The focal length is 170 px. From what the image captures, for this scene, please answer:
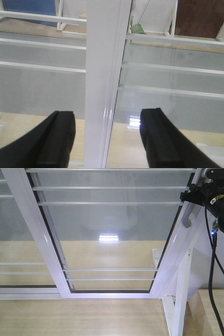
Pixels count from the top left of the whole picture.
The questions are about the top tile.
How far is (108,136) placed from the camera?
0.526 m

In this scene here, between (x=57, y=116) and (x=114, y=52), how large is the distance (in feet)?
0.867

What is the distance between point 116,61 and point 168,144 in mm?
294

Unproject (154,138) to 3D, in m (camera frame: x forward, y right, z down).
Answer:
(0.086, 0.022, 0.030)

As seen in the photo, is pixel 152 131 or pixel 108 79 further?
pixel 108 79

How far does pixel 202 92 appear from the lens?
0.435 meters

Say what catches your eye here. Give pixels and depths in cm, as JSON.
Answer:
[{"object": "white vertical stile", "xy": [105, 70], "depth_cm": 37.9}]

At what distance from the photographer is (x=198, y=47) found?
1.225ft

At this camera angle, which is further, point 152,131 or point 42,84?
point 42,84

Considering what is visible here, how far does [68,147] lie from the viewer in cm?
9.5

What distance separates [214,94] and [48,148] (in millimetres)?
451

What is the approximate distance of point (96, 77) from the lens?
1.287ft

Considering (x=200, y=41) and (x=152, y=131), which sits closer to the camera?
(x=152, y=131)

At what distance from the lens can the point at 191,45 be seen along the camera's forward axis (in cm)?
37.3

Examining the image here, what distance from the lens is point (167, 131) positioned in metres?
0.091

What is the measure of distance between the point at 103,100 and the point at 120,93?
2.14 inches

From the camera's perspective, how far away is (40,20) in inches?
14.42

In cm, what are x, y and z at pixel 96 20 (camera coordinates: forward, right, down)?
(32.4, -2.4, -10.5)
